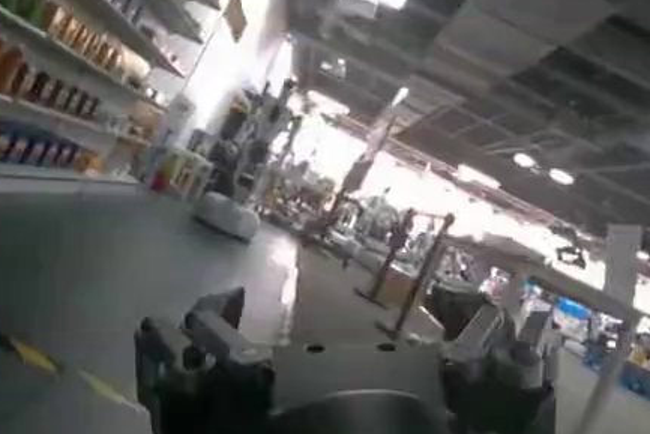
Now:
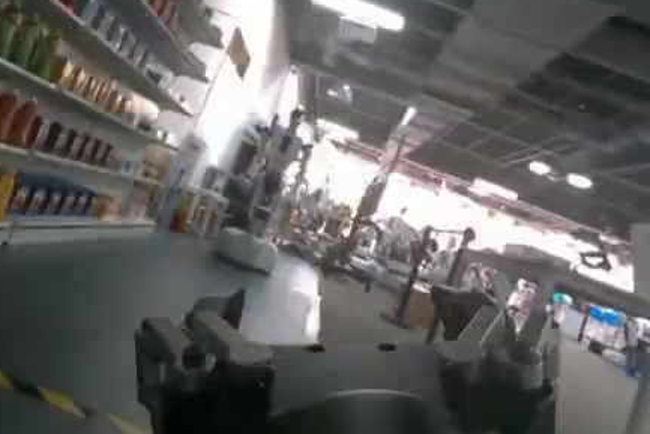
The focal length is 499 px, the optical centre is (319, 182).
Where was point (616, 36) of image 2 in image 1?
[613, 36]
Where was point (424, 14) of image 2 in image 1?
out of view
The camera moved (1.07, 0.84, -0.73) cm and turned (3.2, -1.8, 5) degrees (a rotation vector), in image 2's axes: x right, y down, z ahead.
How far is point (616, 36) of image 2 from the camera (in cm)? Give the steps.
Match in image 1: (613, 36)
Lens distortion: small
Without the rotation = (613, 36) rotated by (-3.2, 1.8, -5) degrees = (617, 38)
Shift in y = 38 - 36 = 2 px, too small to triangulate
Depth by eye ≈ 464.5 cm
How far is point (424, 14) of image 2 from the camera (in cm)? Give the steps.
Match in image 1: out of view, so can't triangulate
Depth by eye ≈ 606.2 cm
